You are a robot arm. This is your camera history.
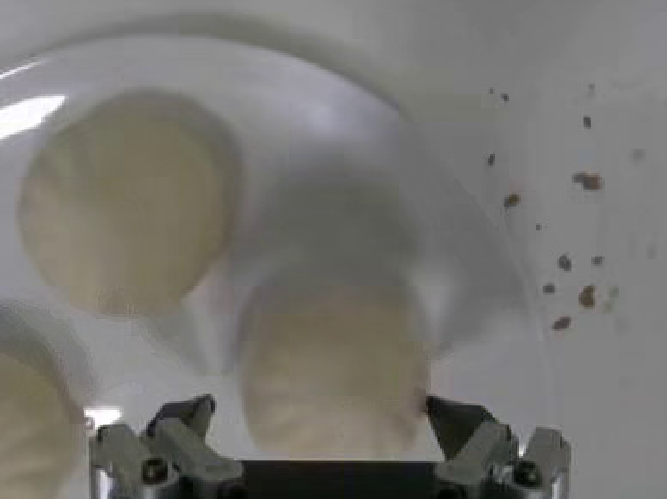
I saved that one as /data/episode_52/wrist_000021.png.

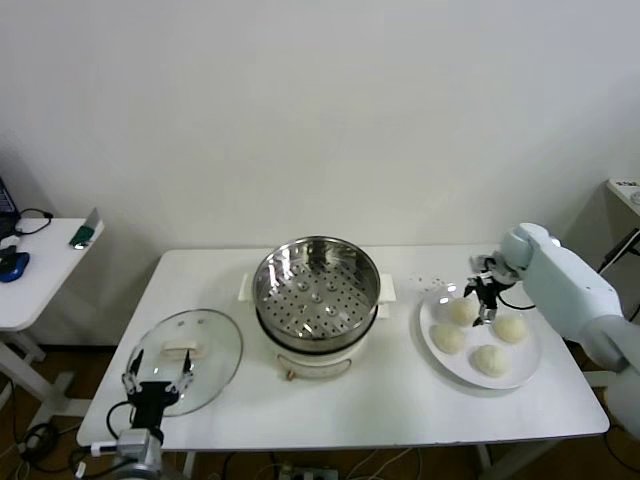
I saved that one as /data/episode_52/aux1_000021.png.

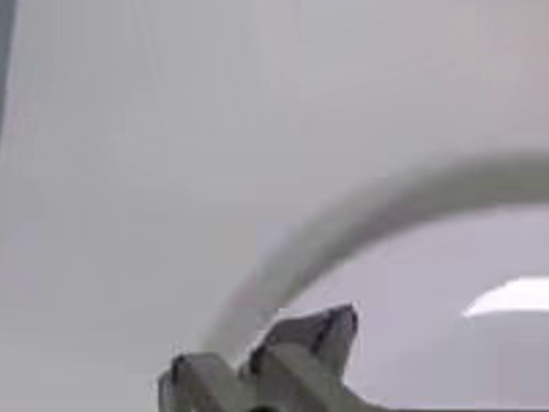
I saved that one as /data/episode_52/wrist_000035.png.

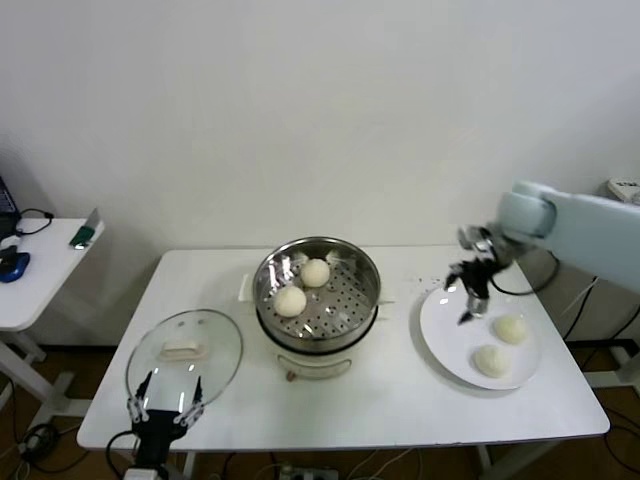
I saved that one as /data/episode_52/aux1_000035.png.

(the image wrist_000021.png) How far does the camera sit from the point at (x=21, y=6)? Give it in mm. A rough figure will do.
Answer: 236mm from the camera.
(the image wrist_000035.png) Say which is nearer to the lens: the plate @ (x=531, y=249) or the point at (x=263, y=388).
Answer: The point at (x=263, y=388) is closer to the camera.
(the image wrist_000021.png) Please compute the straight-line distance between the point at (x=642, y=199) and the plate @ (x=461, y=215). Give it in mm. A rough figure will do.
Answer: 95mm or so.
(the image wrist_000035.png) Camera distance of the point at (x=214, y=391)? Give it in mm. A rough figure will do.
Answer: 171mm.
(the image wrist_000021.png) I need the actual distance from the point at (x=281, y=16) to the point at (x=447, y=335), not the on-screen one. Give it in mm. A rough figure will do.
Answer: Best guess: 163mm.
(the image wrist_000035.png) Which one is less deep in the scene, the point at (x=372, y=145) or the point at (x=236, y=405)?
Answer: I'd say the point at (x=236, y=405).
